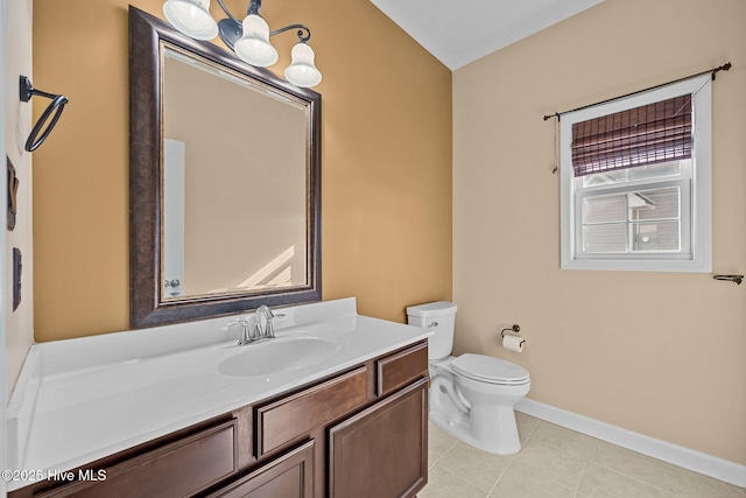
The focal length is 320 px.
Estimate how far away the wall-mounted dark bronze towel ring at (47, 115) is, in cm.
74.5
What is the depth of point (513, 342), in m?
2.219
